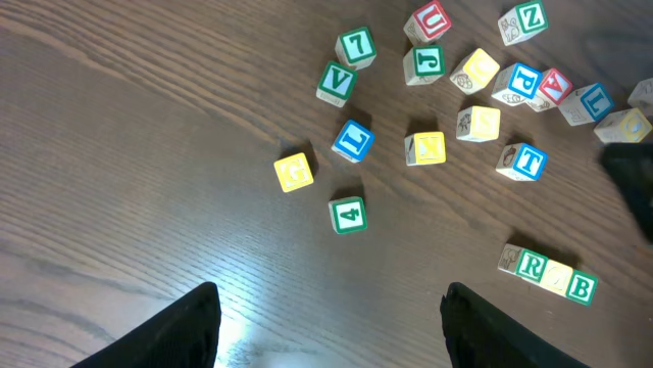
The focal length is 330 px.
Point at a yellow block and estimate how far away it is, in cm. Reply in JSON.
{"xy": [294, 171], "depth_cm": 31.1}
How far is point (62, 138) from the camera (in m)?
0.318
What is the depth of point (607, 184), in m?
0.378
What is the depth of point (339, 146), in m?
0.316
